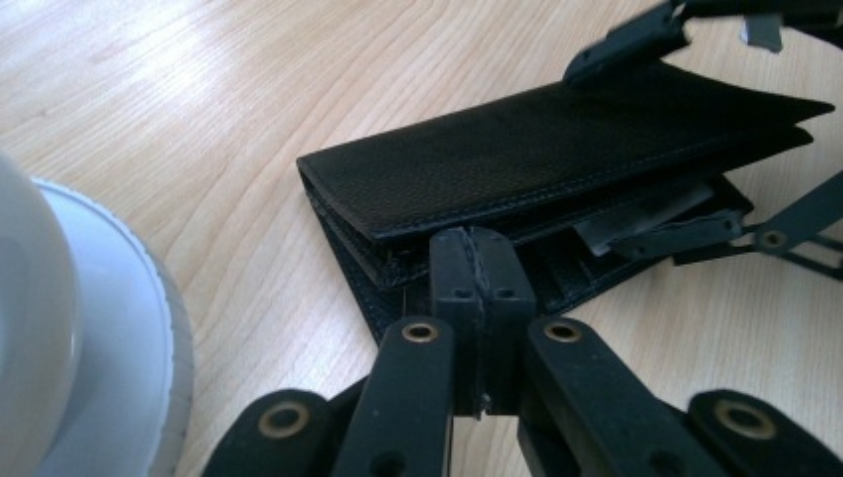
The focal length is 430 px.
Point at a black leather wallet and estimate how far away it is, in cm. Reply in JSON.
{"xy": [563, 154], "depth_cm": 13.6}
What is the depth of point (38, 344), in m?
0.087
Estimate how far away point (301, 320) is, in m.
0.155
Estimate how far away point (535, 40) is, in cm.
24.8
